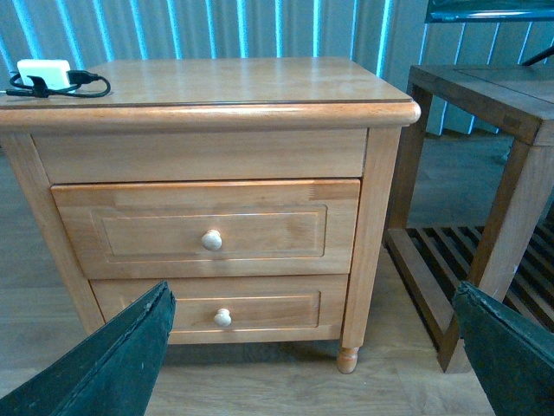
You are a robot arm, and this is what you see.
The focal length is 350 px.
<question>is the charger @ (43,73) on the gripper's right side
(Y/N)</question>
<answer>N</answer>
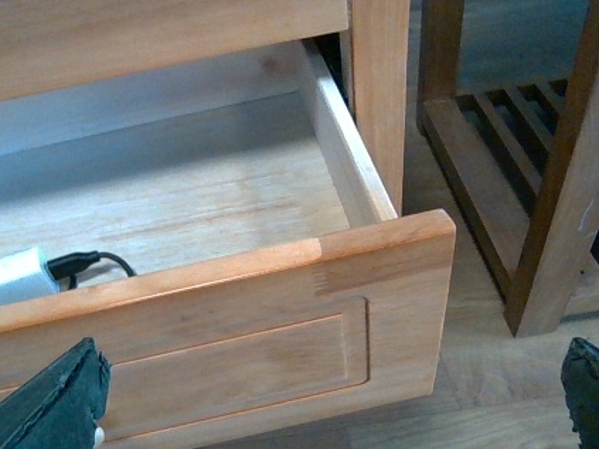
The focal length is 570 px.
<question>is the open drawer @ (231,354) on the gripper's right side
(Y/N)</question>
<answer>N</answer>
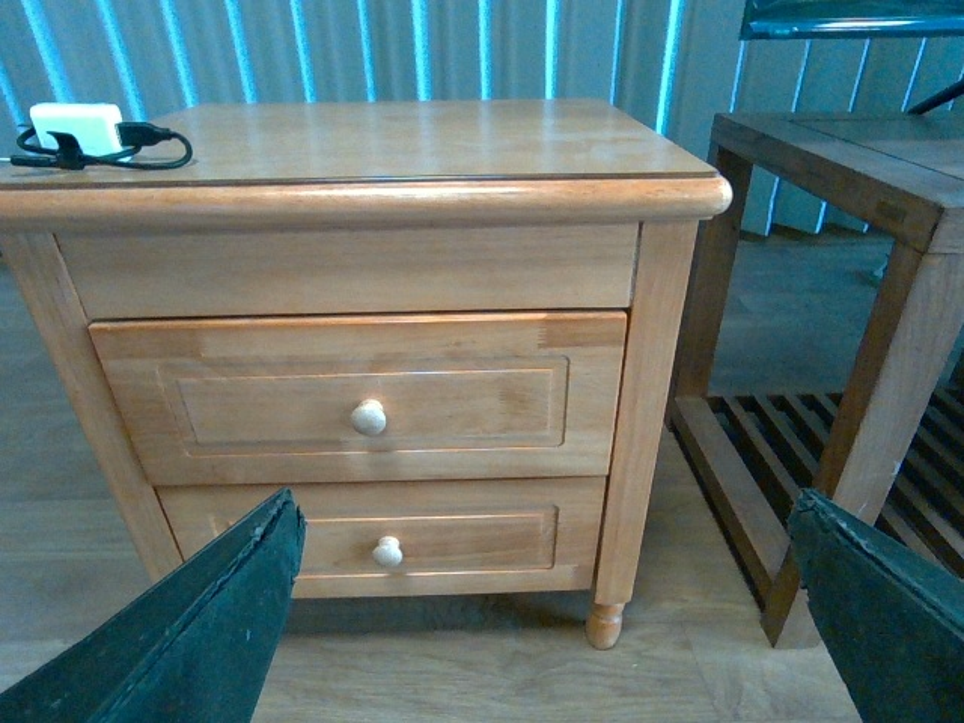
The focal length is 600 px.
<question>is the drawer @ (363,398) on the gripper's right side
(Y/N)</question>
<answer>N</answer>
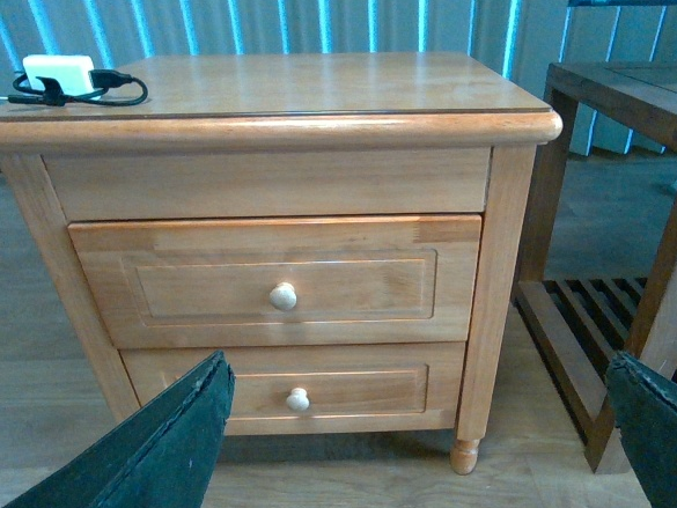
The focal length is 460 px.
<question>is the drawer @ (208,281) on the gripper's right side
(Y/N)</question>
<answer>N</answer>
